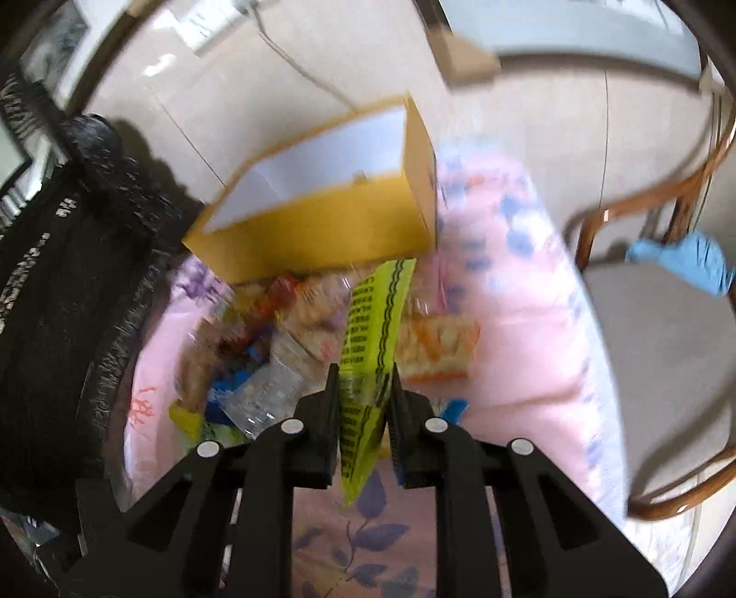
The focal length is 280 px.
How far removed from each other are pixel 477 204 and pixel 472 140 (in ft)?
0.641

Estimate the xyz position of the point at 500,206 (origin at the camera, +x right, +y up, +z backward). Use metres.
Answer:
(0.169, 0.118, -0.309)

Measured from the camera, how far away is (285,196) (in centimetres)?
51.7

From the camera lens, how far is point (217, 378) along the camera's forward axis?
0.292 meters

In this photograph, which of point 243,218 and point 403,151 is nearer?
point 403,151

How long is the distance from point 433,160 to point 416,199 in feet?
0.626

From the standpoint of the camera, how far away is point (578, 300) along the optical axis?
0.693 feet

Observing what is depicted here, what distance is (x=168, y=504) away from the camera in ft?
0.139

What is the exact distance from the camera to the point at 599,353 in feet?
0.585

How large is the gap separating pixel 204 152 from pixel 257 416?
0.506m

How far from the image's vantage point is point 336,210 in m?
0.263

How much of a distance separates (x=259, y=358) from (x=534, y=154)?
57.6cm

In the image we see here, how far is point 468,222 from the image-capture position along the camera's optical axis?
0.319m

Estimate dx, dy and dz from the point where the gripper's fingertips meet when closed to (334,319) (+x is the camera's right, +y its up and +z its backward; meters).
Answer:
(-0.031, 0.019, -0.150)

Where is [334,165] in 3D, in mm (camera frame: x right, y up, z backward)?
(-52, 235, -449)

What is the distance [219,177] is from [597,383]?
2.234 ft

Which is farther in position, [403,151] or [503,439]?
[403,151]

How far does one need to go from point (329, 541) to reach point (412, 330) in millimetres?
209

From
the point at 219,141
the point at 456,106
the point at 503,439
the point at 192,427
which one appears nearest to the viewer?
the point at 503,439

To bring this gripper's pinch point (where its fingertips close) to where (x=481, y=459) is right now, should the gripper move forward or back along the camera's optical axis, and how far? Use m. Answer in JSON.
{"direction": "back", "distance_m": 0.065}

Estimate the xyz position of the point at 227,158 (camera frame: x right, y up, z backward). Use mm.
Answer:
(-272, 281, -462)

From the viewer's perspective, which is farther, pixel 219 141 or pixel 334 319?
pixel 219 141

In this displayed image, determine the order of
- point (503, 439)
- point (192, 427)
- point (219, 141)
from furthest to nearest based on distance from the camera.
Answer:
1. point (219, 141)
2. point (192, 427)
3. point (503, 439)

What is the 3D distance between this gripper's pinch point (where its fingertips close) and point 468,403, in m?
0.128

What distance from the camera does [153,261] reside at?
1.649ft

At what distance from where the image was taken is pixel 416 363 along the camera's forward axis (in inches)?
8.87

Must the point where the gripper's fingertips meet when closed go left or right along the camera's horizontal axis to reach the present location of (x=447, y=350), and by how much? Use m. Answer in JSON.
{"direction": "right", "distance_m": 0.065}
